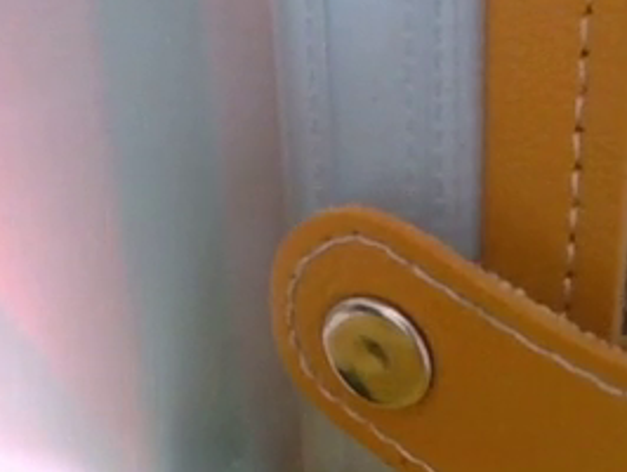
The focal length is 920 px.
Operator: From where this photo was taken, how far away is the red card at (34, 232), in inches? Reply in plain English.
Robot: Judging by eye, the red card at (34, 232) is 3.6 inches from the camera.
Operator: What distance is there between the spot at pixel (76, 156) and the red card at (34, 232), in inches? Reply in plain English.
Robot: Measured point to point, the spot at pixel (76, 156) and the red card at (34, 232) are 0.4 inches apart.
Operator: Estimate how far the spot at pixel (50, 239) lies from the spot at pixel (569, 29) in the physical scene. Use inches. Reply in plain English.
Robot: The 3D distance between the spot at pixel (569, 29) and the spot at pixel (50, 239) comes to 2.1 inches.
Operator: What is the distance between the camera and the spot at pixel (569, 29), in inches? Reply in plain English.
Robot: In camera coordinates, the spot at pixel (569, 29) has a depth of 2.8 inches.
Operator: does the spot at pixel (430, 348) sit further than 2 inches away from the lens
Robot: Yep.
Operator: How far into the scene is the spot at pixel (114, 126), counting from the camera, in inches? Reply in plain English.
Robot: The spot at pixel (114, 126) appears at a camera distance of 3.3 inches.
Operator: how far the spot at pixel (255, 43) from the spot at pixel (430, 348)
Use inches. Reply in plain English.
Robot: The vector from the spot at pixel (255, 43) to the spot at pixel (430, 348) has a length of 1.1 inches.
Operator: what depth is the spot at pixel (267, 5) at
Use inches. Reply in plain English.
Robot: The spot at pixel (267, 5) sits 3.0 inches from the camera.
